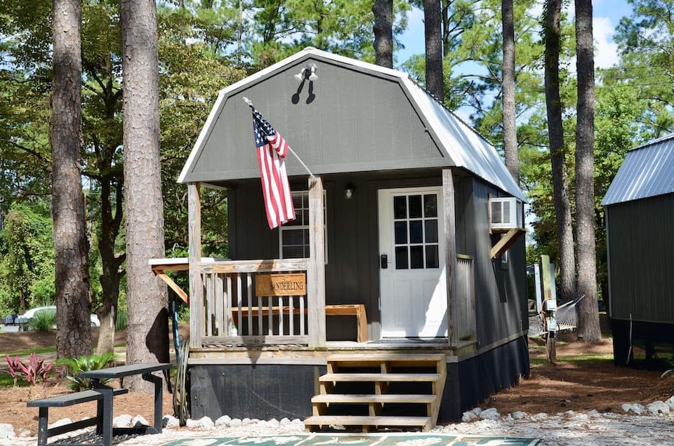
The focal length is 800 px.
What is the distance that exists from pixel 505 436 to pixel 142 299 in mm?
5126

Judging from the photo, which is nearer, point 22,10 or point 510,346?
point 510,346

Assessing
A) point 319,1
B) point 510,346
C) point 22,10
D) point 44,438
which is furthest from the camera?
point 319,1

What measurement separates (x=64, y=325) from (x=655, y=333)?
9305mm

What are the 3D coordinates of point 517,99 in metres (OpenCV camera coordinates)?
(7.17, -4.89, 31.83)

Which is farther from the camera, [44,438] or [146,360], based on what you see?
[146,360]

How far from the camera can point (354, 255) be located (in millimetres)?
10461

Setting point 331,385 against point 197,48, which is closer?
point 331,385

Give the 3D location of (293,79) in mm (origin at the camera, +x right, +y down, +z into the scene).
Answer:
(-522, -1708, 9547)

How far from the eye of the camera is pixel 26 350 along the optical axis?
22812 mm

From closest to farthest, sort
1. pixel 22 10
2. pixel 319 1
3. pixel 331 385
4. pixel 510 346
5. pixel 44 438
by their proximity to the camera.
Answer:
pixel 44 438 < pixel 331 385 < pixel 510 346 < pixel 22 10 < pixel 319 1

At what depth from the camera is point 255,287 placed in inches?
412

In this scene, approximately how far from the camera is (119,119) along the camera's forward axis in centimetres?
1725

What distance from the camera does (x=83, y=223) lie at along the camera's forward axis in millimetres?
12445

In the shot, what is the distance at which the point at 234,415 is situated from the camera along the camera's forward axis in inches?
363

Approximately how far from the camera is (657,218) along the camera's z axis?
1286cm

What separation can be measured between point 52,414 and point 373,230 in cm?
449

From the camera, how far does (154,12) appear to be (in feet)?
36.3

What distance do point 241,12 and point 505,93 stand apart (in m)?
11.7

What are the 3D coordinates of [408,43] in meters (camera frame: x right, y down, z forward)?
(2.81, -7.09, 31.61)

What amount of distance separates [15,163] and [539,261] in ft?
56.0

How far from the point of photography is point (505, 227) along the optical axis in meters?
11.2

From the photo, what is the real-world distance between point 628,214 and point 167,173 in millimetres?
10200
